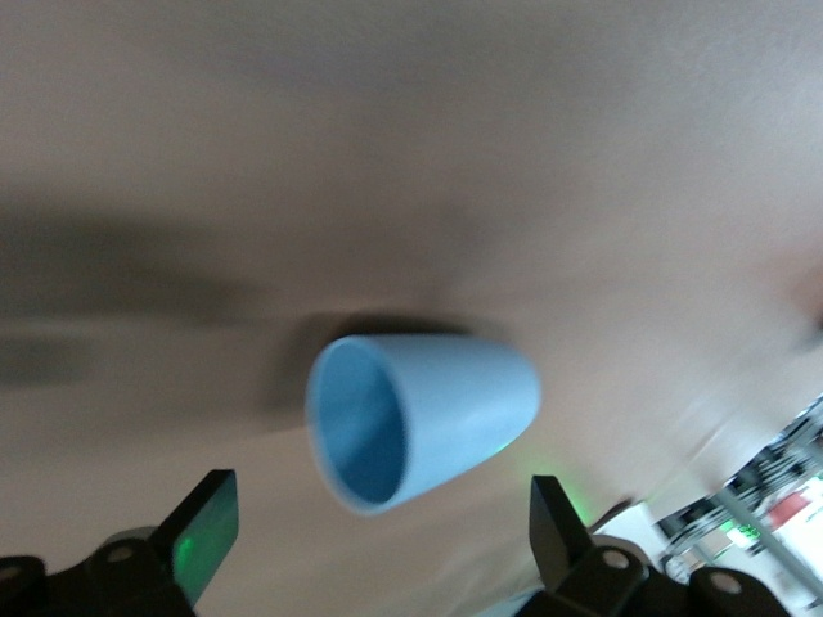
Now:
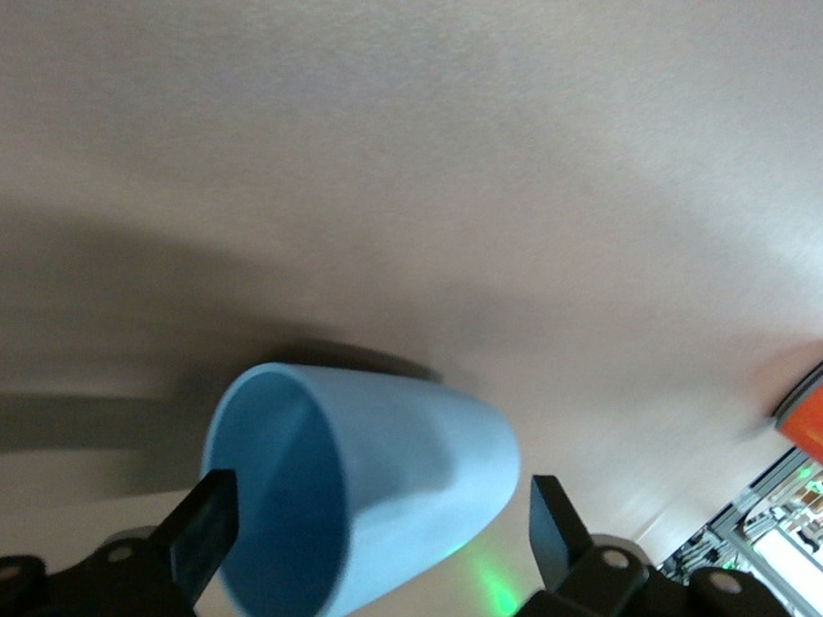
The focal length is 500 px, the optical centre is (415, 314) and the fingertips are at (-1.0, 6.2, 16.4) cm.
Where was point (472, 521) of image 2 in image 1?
[507, 431]
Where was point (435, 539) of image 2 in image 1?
[482, 442]
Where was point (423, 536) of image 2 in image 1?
[471, 441]
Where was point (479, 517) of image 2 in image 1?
[507, 432]
